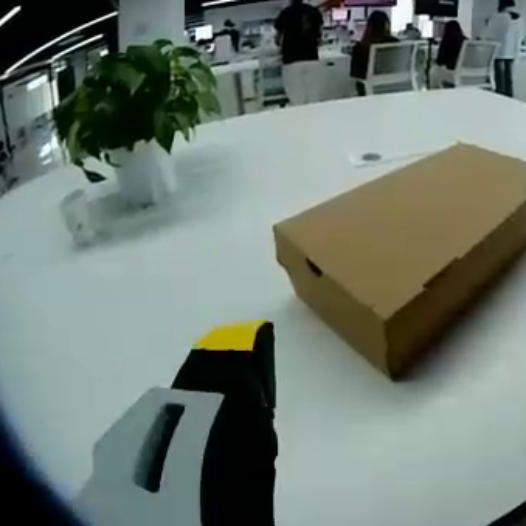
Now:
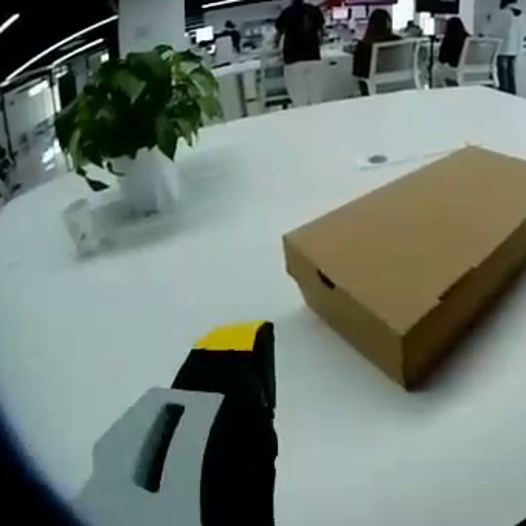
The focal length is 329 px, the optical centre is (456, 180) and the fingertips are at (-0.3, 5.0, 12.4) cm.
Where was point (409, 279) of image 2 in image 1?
[395, 268]
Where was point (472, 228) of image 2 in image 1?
[458, 221]
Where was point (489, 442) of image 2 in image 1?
[474, 434]
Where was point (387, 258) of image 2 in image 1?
[374, 247]
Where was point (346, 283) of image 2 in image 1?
[333, 270]
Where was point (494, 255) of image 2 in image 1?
[479, 247]
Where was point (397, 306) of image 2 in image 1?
[383, 294]
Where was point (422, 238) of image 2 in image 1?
[410, 228]
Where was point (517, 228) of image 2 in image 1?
[503, 222]
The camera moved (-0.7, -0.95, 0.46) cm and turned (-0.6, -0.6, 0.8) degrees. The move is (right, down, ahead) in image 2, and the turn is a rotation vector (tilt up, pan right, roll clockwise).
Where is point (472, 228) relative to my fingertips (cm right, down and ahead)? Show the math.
Match in image 1: (458, 221)
Lens distortion: small
Without the rotation = (458, 221) rotated by (0.6, 0.6, -0.8) degrees = (462, 217)
Disparity in y = 217 - 228 = -11 px
Pixels from centre = 217 - 180 = 37 px
Depth = (focal length * move down - pixels from centre * move ahead) / disparity = (329 * (-0.95) - 37 * 0.46) / (-11) = (-312.55 - 17.02) / (-11) = -329.57 / (-11) = 30.0 cm
Right of the camera = (x - centre x) * depth / focal length = (472 - 456) * 30.0 / 329 = 1.5 cm
Down from the camera = (y - centre y) * depth / focal length = (228 - 180) * 30.0 / 329 = 4.4 cm
Offset = (right, down, depth) - fingertips = (1.5, 4.4, 30.0) - (-0.3, 5.0, 12.4) = (1.8, -0.6, 17.6) cm
Is that point where the fingertips would close? no
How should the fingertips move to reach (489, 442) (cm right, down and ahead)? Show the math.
Match in image 1: (474, 434)
Lens distortion: too large to triangulate
Depth: about 18.8 cm
Right of the camera: about 2.5 cm
Down from the camera: about 19.8 cm
Offset = (right, down, depth) - fingertips = (2.5, 19.8, 18.8) - (-0.3, 5.0, 12.4) = (2.8, 14.8, 6.4) cm
Is that point where the fingertips would close? no
